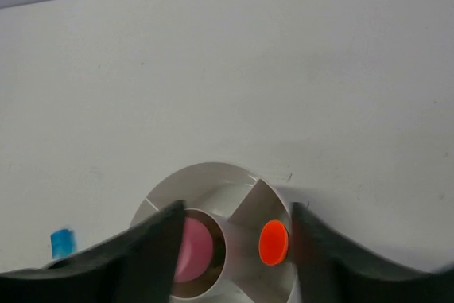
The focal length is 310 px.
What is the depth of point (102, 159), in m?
0.42
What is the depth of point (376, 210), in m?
0.29
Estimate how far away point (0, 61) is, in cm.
56.5
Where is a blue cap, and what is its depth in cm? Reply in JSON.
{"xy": [62, 238], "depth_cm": 39.4}
